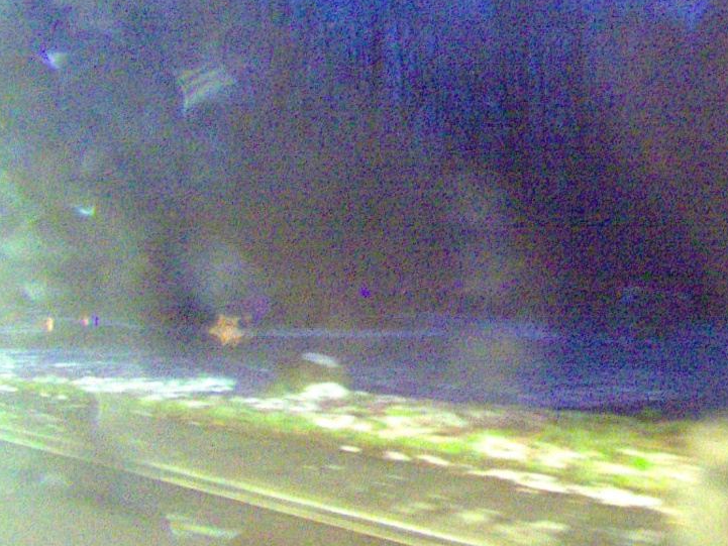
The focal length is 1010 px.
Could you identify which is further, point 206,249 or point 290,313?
point 206,249

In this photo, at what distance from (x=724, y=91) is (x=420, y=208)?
86.3ft

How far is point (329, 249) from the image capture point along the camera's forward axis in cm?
4195

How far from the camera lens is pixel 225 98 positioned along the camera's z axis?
65.6 metres

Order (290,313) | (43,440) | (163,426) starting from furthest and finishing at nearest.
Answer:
(290,313) > (163,426) > (43,440)

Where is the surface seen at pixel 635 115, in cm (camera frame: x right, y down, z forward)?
(1373, -778, 4953)

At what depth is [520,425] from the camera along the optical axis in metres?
10.3

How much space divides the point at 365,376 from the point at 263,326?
20588 millimetres

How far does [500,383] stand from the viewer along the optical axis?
1728 cm

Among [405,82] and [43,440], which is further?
[405,82]

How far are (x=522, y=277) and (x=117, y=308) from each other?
2380cm

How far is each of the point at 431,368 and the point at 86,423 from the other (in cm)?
991

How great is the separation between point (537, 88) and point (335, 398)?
42.8 meters

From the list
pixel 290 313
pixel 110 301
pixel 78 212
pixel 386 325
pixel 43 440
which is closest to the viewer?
pixel 43 440

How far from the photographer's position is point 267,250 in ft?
156

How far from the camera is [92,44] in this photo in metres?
73.8

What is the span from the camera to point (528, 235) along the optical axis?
5961 cm

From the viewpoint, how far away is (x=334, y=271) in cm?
4096

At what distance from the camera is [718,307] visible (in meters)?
48.9

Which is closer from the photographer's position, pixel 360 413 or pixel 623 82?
pixel 360 413

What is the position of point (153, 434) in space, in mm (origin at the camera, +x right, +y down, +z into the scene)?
(-2082, 1601, 10876)

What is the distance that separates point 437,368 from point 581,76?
3654cm

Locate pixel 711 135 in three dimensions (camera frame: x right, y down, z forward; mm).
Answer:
(18149, -7019, 50641)
